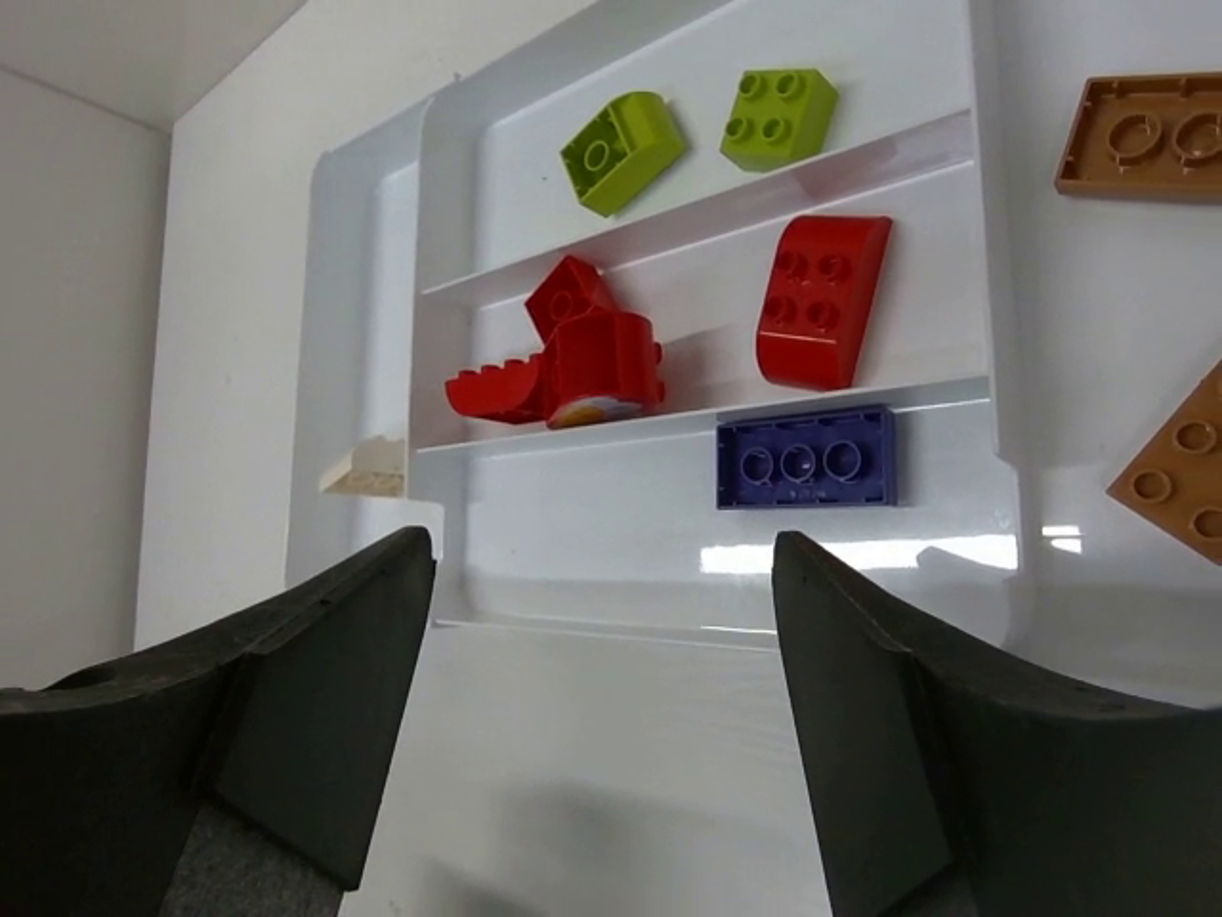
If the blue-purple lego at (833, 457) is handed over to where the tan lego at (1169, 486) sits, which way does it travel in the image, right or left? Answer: Right
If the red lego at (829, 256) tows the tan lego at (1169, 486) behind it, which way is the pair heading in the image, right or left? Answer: Left
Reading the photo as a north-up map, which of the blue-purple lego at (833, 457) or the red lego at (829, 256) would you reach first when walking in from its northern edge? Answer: The red lego
